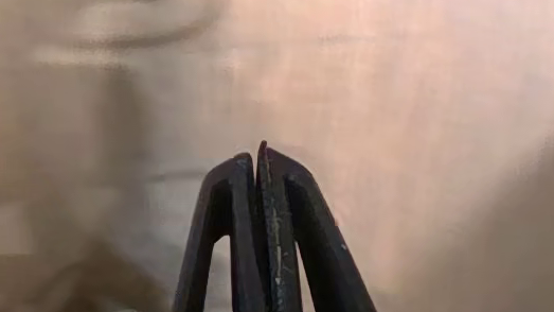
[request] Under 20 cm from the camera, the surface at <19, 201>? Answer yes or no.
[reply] no
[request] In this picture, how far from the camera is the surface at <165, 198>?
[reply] 49.3 cm
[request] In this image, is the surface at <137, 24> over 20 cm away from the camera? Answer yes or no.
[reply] yes
